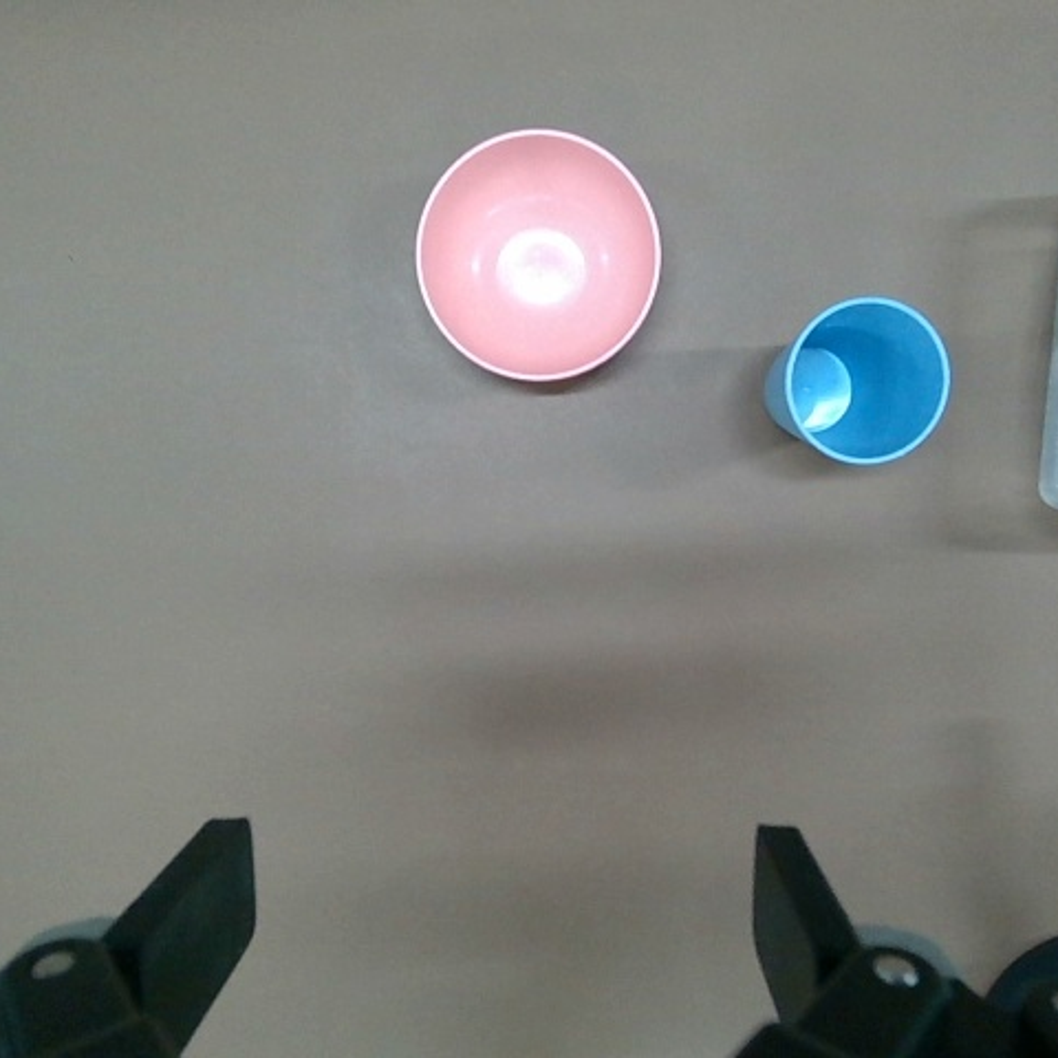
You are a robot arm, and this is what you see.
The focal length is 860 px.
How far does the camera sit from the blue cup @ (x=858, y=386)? 52.0 centimeters.
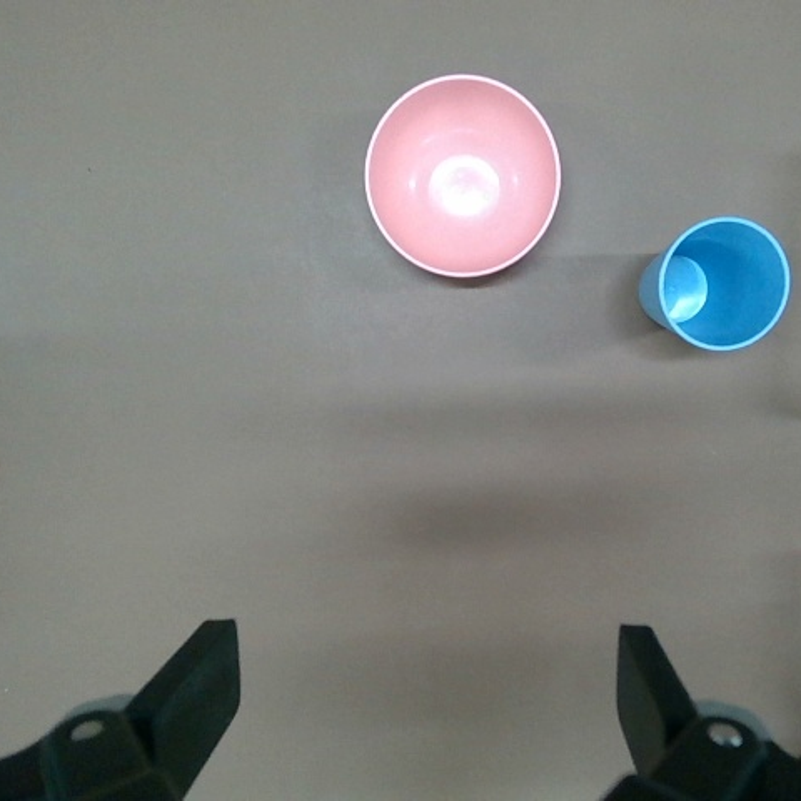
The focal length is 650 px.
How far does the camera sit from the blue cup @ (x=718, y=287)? 48.7 centimeters.
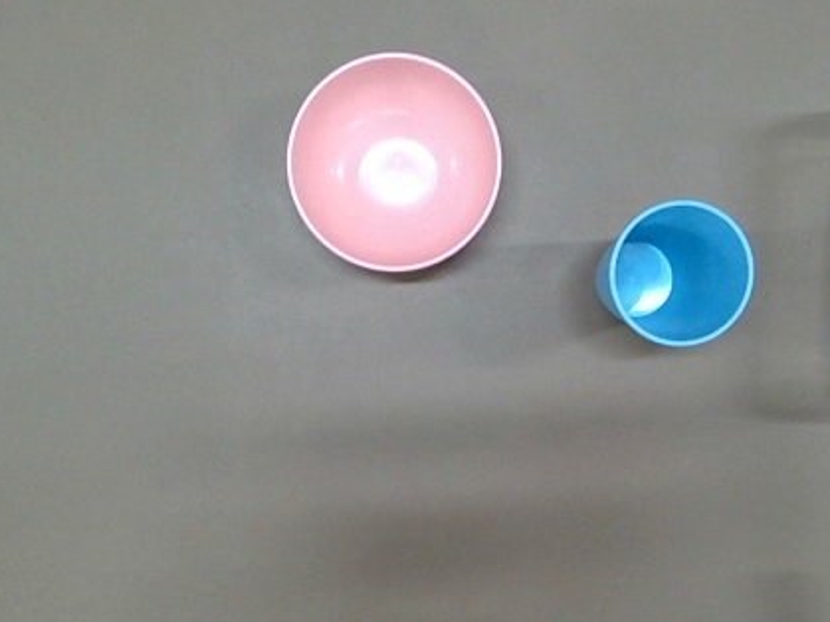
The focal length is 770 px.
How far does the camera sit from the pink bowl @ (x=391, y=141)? 51.8 centimeters.
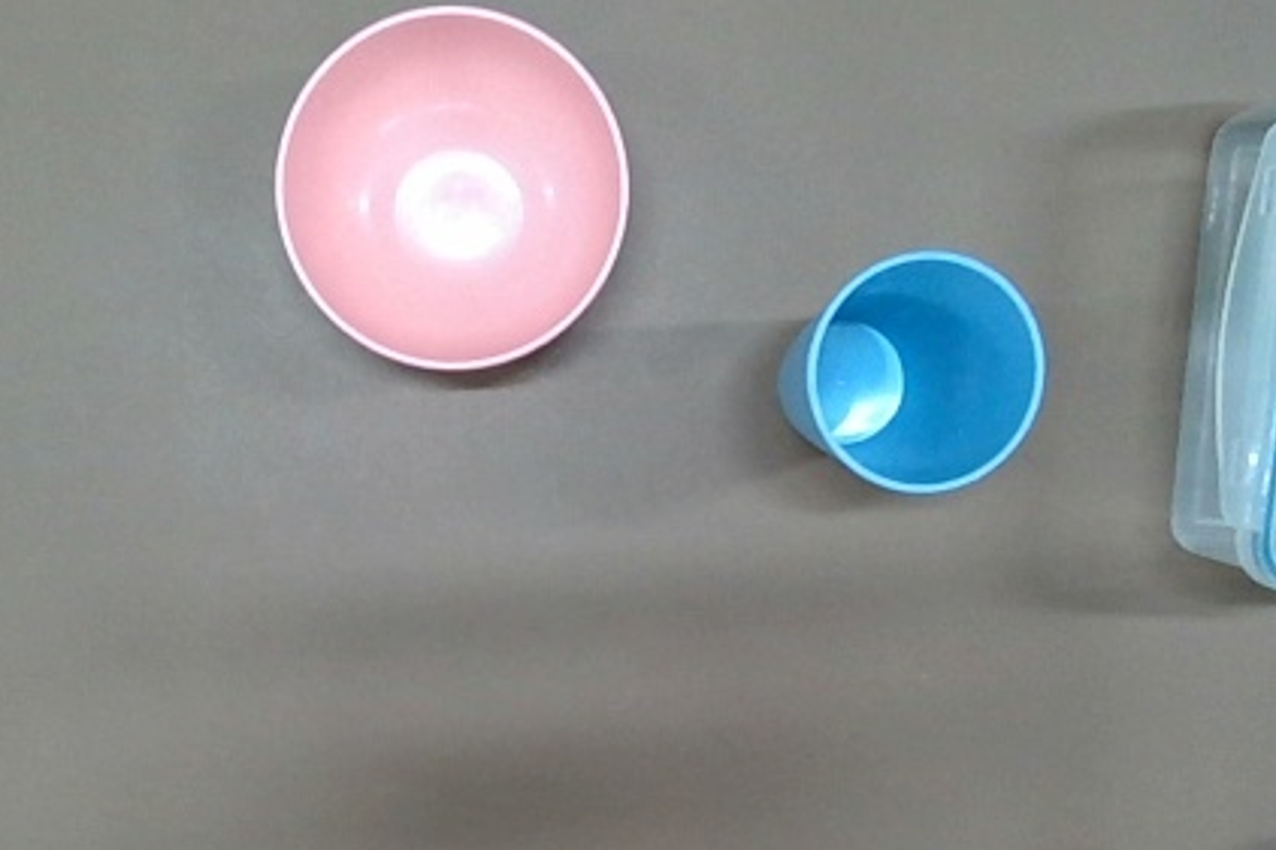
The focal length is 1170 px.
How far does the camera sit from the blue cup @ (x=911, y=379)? 49.7 centimeters.
